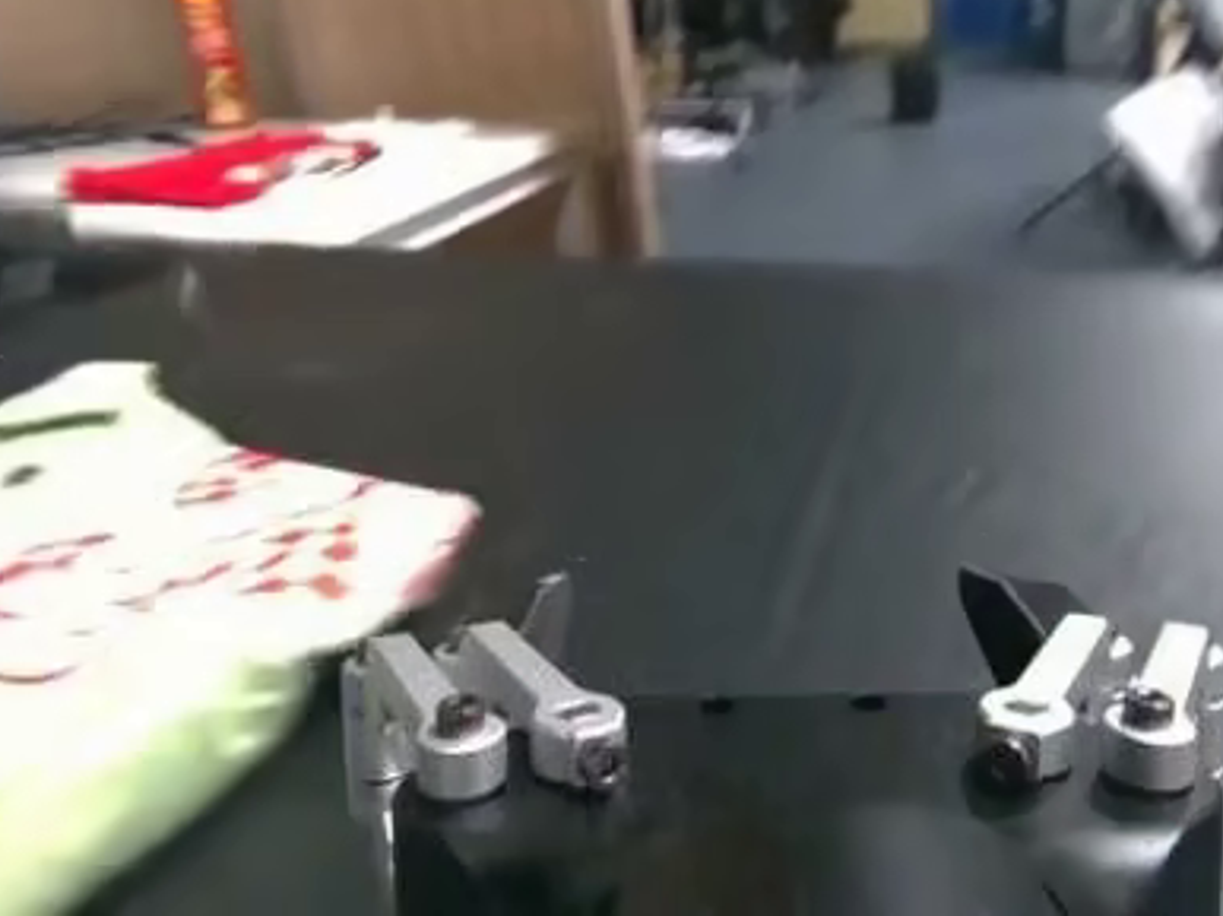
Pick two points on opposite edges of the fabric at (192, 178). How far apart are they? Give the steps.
Physical span ≈ 29.7 cm
Edge pixels: (78, 202), (373, 142)
Span in the image = √((373 - 78)² + (202 - 142)²) = 301 px
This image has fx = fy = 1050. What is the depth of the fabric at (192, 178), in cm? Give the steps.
Depth = focal length × physical span / span in the image = 1050 × 29.7 / 301 = 103.6 cm
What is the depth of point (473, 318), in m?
0.63
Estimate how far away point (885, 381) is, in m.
0.50
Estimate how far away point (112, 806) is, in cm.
26.1
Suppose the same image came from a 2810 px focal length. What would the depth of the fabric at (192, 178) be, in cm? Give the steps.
Depth = focal length × physical span / span in the image = 2810 × 29.7 / 301 = 277.3 cm
